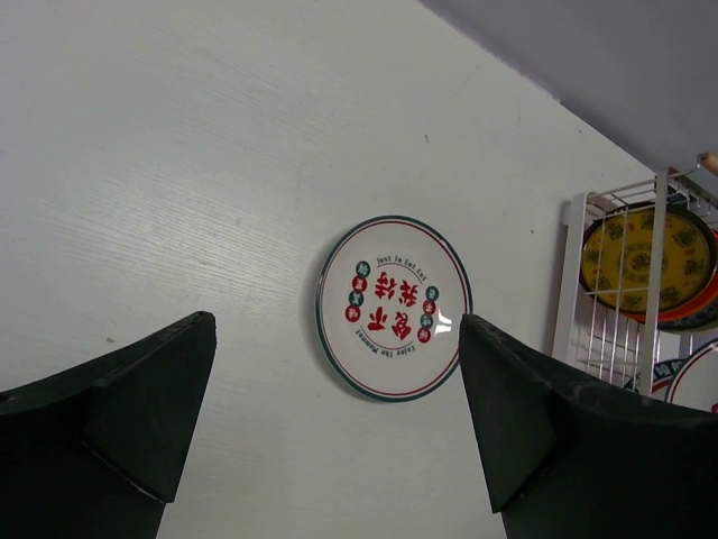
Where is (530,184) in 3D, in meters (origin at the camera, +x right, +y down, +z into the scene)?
(0.251, -0.125, 0.614)

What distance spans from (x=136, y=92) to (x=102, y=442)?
392mm

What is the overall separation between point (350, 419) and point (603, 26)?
56.3 cm

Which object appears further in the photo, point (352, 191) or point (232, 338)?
point (352, 191)

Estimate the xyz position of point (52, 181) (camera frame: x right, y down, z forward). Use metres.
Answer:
(-0.244, -0.076, 0.357)

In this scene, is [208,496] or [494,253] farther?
[494,253]

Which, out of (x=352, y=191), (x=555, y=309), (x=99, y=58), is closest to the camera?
(x=99, y=58)

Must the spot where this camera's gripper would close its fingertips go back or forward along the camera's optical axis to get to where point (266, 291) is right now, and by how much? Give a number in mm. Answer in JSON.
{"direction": "forward", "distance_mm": 280}

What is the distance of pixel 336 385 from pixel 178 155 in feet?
0.887

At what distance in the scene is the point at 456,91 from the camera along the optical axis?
566mm

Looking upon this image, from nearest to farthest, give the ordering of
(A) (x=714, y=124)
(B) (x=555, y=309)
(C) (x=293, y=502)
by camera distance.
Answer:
(C) (x=293, y=502) < (B) (x=555, y=309) < (A) (x=714, y=124)

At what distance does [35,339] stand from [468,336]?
1.154 ft

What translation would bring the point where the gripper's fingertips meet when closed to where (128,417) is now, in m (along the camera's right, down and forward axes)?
(-0.042, 0.014, -0.056)

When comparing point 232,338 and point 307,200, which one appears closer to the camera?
point 232,338

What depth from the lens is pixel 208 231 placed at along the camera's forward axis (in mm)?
409

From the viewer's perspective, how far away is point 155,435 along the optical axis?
106 millimetres

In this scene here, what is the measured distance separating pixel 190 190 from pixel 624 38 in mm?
560

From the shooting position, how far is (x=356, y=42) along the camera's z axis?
1.651 feet

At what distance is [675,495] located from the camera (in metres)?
0.054

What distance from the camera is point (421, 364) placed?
498 mm

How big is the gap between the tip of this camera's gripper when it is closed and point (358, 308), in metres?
0.322

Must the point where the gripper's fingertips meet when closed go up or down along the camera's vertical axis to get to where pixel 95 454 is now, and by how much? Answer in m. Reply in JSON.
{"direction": "down", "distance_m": 0.017}

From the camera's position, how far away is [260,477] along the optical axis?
410 millimetres

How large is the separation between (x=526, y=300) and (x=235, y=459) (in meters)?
0.413

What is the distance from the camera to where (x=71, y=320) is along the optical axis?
1.161ft

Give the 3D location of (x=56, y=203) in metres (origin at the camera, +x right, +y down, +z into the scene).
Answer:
(-0.240, -0.057, 0.357)

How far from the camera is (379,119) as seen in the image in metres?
0.509
